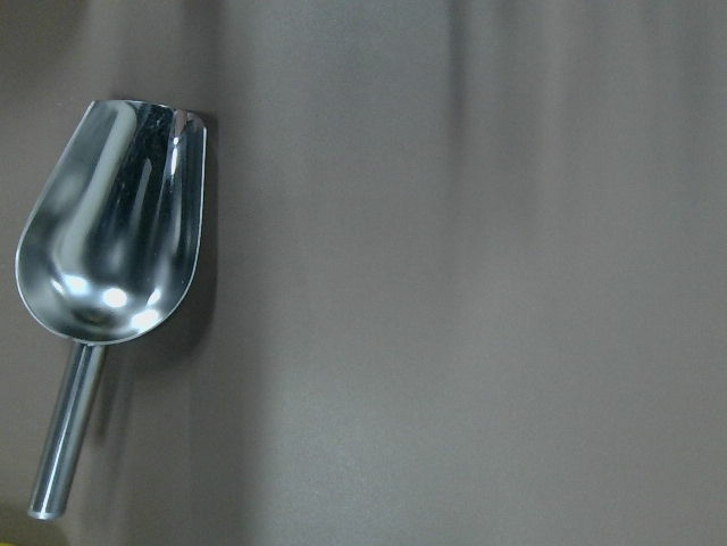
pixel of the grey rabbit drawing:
Not visible.
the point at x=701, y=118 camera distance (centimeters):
32.9
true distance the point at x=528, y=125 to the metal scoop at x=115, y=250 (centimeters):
25.7
